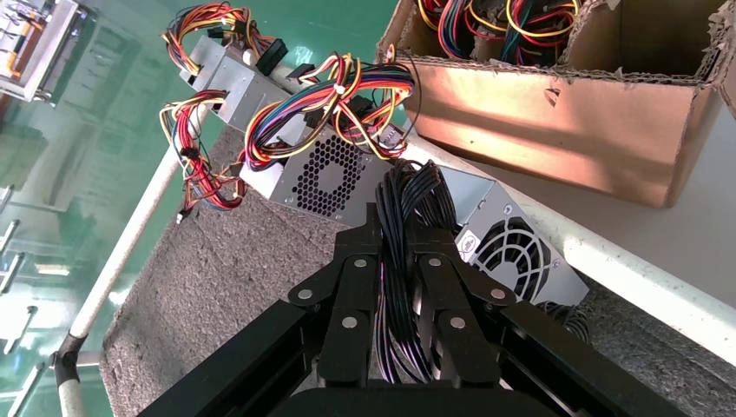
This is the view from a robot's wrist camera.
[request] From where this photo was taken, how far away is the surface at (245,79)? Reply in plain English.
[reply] Its depth is about 40.5 centimetres.
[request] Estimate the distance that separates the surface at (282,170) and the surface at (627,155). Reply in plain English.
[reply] 26.9 centimetres
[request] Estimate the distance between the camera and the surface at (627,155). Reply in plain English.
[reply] Estimated at 27.6 centimetres.
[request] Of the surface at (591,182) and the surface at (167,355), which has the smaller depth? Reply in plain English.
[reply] The surface at (591,182) is closer to the camera.
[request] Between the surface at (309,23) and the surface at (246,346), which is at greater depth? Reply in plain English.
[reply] Farther: the surface at (309,23)
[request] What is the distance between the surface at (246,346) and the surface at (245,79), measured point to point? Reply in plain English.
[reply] Just about 37.5 centimetres.
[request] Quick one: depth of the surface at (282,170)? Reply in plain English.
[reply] It's roughly 32.5 centimetres from the lens.
